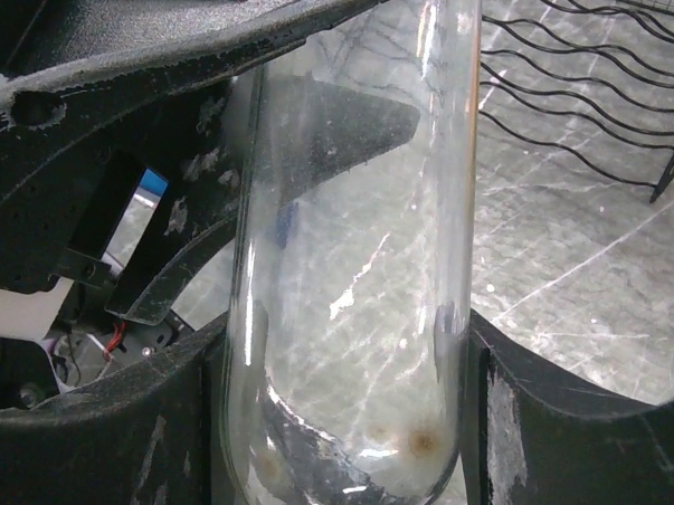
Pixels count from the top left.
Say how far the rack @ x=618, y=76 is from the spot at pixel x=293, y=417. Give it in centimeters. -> 51.8 centimeters
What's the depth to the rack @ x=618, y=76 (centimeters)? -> 47.0 centimeters
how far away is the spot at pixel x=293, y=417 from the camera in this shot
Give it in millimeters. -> 102 millimeters
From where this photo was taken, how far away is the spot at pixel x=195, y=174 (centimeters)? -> 17.5 centimeters
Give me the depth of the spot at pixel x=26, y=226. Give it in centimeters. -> 13.5 centimeters
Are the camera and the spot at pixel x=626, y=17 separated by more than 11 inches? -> yes
